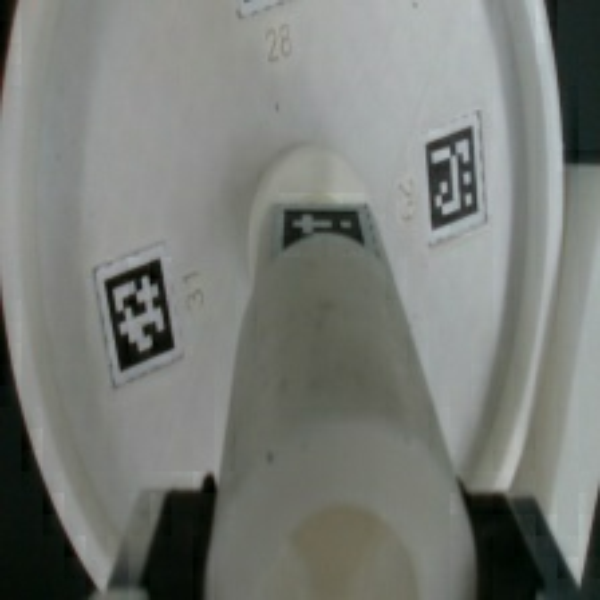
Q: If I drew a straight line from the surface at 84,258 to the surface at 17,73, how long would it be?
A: 0.037 metres
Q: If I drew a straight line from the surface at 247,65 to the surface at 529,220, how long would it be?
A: 0.114 metres
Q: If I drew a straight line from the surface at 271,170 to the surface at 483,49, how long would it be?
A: 0.085 metres
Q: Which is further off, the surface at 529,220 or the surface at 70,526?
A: the surface at 529,220
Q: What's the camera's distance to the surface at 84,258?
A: 0.145 metres
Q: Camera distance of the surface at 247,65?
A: 0.151 metres
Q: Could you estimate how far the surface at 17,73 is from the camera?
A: 0.128 metres
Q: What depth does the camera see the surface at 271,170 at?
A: 0.154 metres
